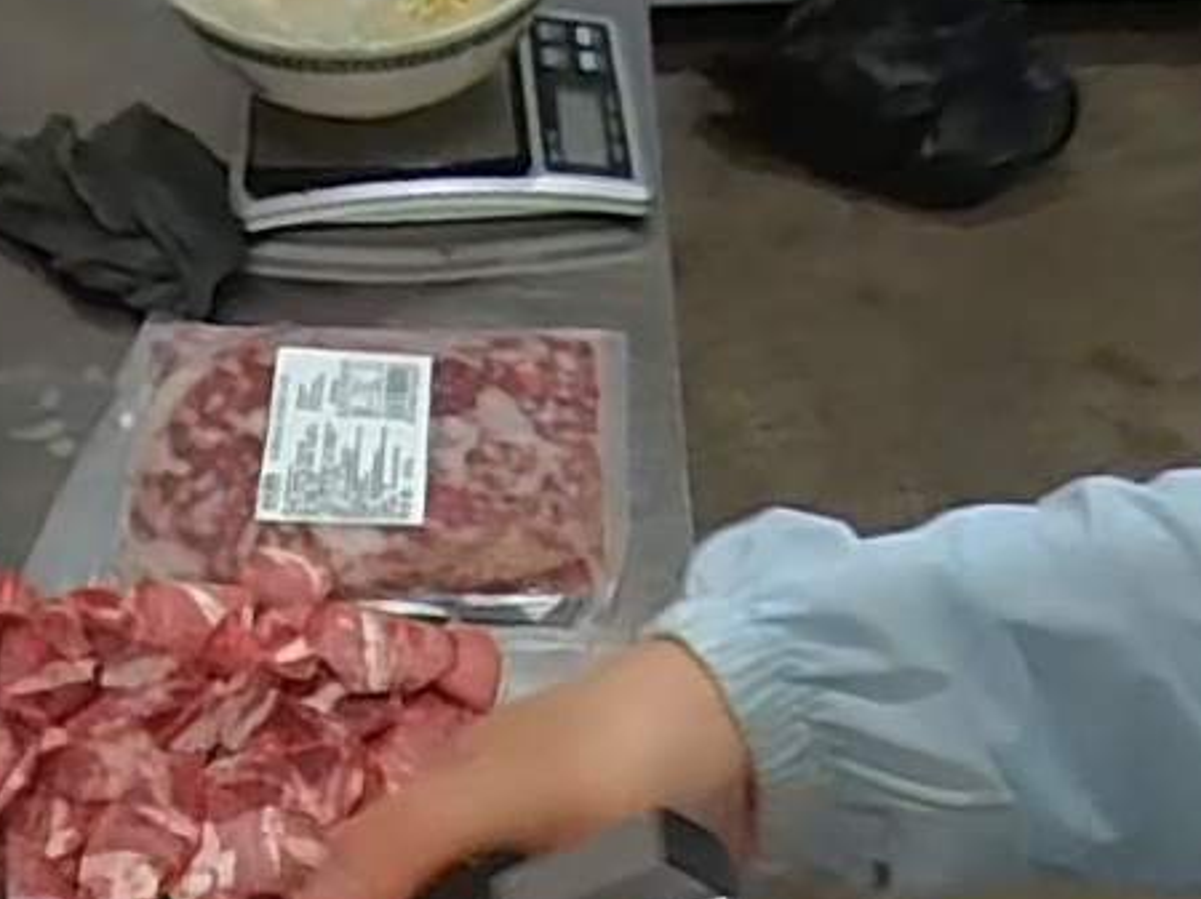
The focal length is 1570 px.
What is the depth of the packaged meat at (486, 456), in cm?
69.3
